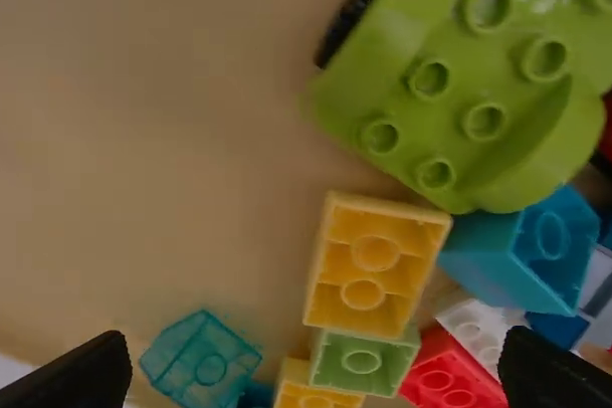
Query: What's the planar correction from the current tool axis to the blue brick located at (527,250)?
Result: Right 5.5 cm, up 1.8 cm
Query: Break down the path from the hand to the red brick located at (456,386) into its three gripper-frame parts.
Result: Right 5.8 cm, down 6.2 cm, forward 4.1 cm
Query: how much the gripper must go left-right, up-down and front-back for touching the teal brick located at (201,361)?
Result: Left 4.7 cm, down 5.4 cm, forward 4.6 cm
Query: With respect to the gripper, is the small light green brick located at (363,361) located on the left or on the right?
Result: Right
Query: Give the along-axis distance from the fingertip plane to the small light green brick located at (363,361).
Result: 3.2 cm
